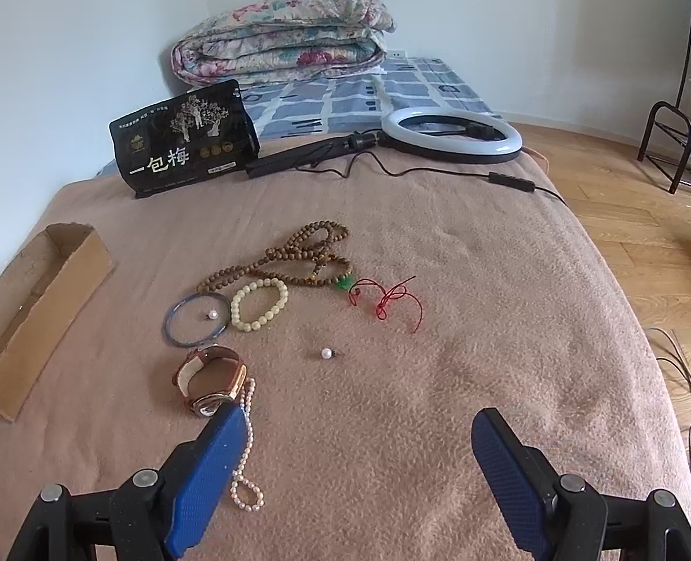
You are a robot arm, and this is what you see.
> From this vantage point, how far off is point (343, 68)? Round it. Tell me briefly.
105 cm, roughly.
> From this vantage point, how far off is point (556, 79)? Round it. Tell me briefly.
133 cm, roughly.
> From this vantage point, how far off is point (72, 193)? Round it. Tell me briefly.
60 cm, roughly.
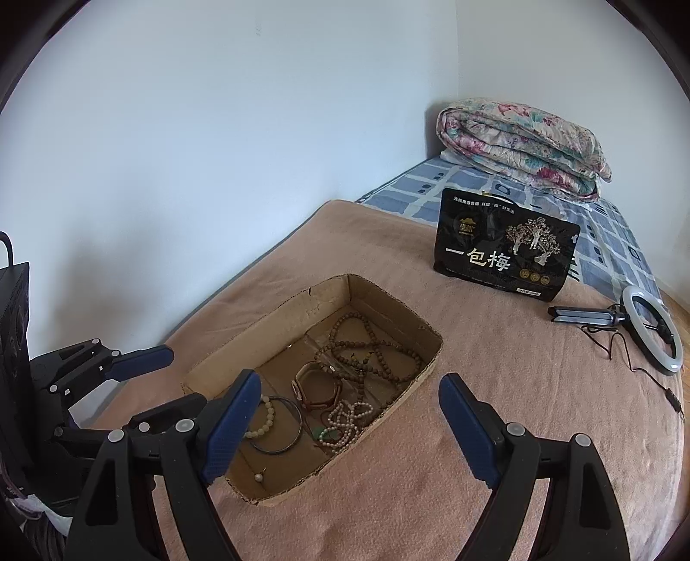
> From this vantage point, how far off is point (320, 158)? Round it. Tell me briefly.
53 cm, roughly.
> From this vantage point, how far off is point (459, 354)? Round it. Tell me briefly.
33 cm, roughly.
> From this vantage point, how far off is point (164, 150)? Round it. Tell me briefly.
27 cm, roughly.
